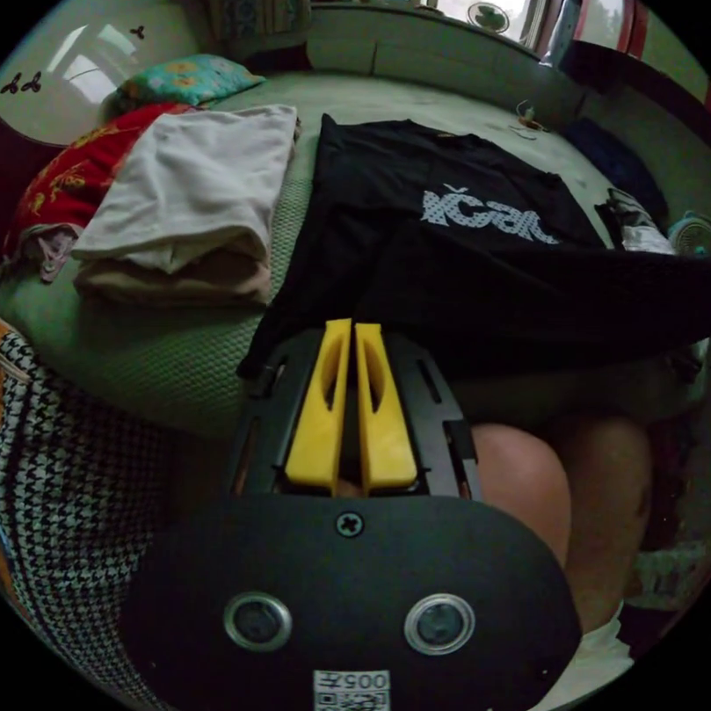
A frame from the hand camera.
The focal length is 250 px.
- is the spot at (478,240) behind the spot at (301,299) depth-wise
Format: JSON
- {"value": true}
- Which sits closer to the camera, the spot at (269,270) or the spot at (164,463), in this frame? Format: JSON
- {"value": "spot at (269,270)"}
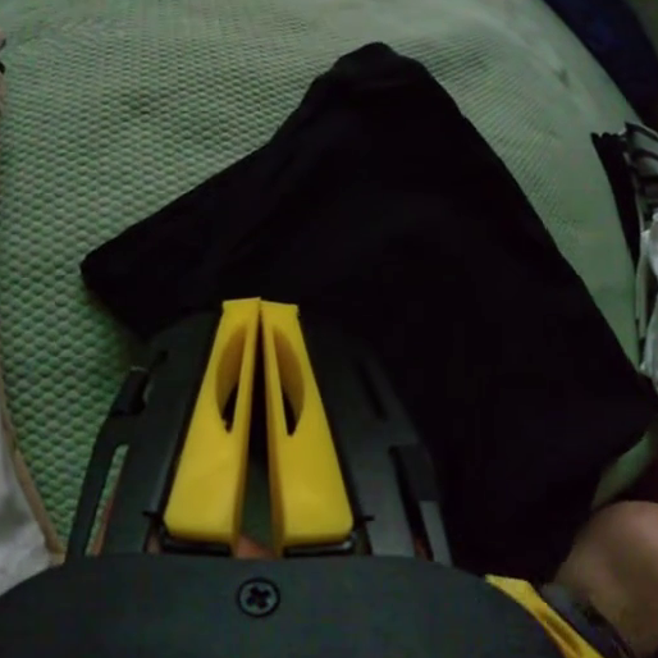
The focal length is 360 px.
- is the spot at (337,7) behind the spot at (101,86) depth-wise
Format: JSON
- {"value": true}
- Which sits closer to the camera, the spot at (71,416) or the spot at (270,252), in this frame? Format: JSON
- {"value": "spot at (71,416)"}
